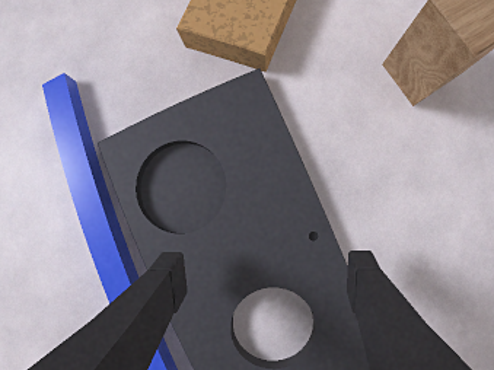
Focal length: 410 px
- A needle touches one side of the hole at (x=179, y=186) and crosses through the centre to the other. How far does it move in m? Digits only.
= 0.04
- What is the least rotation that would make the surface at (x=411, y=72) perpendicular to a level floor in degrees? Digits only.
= 0
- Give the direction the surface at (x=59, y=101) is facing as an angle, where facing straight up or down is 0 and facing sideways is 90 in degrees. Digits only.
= 0
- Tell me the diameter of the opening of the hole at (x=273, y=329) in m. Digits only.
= 0.04
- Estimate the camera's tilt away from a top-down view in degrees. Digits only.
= 6
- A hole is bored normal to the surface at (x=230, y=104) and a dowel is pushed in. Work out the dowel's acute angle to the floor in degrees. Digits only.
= 90
